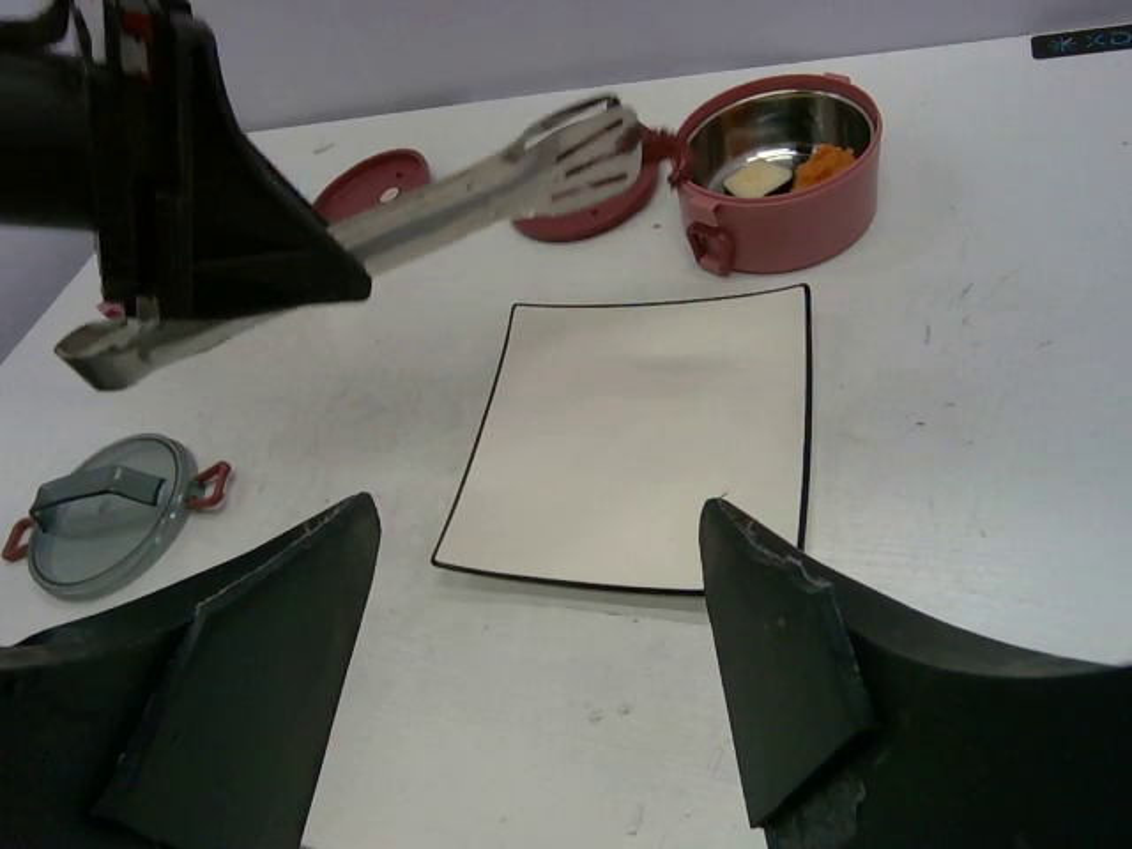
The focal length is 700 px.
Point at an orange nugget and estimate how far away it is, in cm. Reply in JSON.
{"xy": [832, 160], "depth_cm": 48.9}
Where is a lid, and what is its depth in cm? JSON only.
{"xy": [108, 517], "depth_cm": 54.2}
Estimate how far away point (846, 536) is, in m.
0.380
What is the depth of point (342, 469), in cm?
51.9
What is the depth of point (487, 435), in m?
0.476
